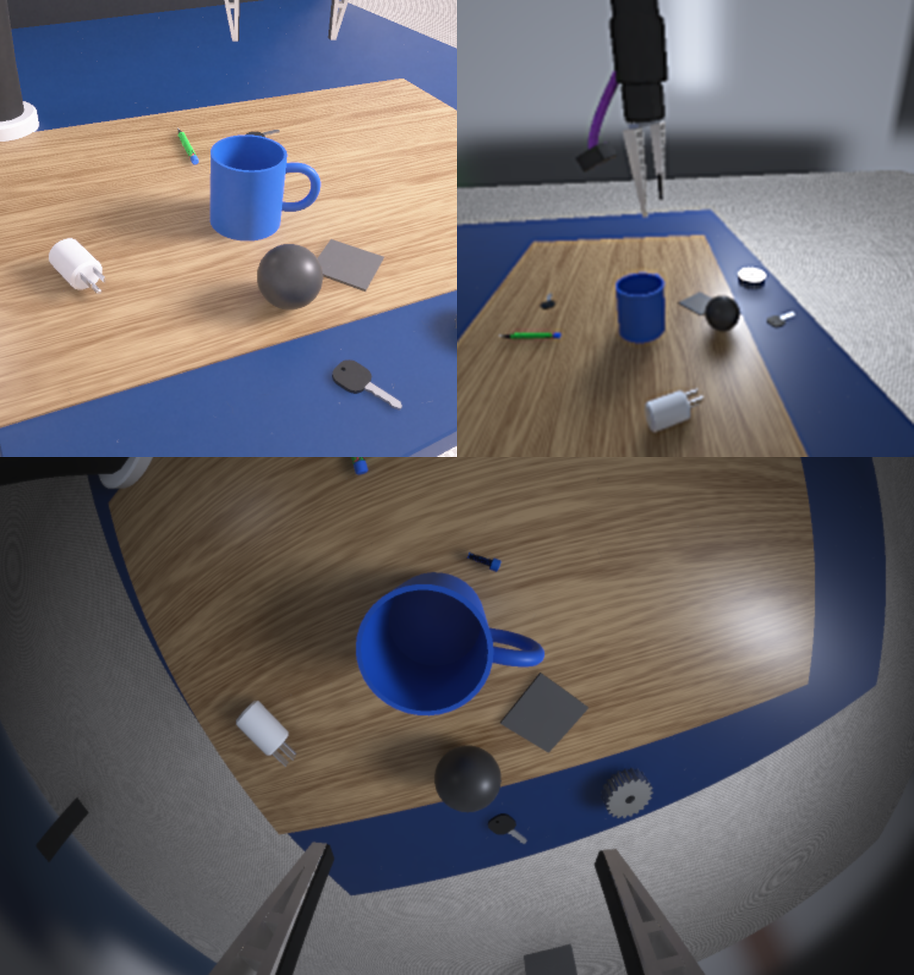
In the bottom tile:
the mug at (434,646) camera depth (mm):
259
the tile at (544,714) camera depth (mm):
286
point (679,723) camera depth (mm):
291
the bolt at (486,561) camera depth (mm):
225
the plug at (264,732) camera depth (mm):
272
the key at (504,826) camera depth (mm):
351
